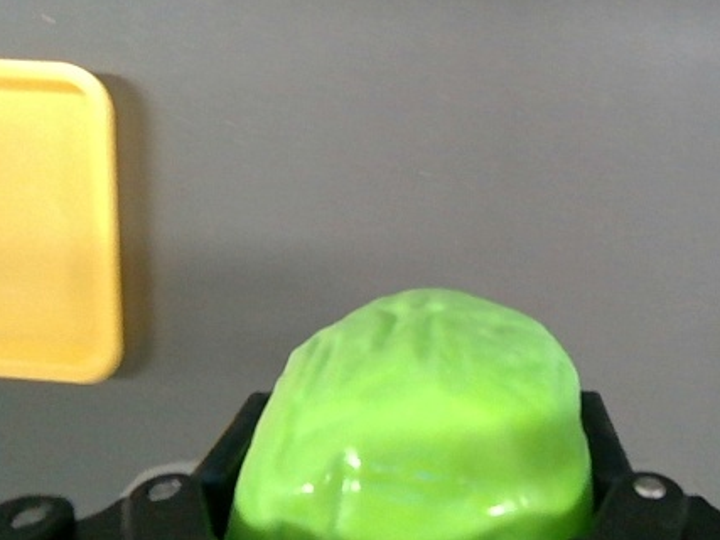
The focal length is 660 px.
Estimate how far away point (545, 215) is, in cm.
53.0
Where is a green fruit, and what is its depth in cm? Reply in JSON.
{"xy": [413, 441], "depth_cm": 10.9}
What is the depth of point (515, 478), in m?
0.109
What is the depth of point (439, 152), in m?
0.528
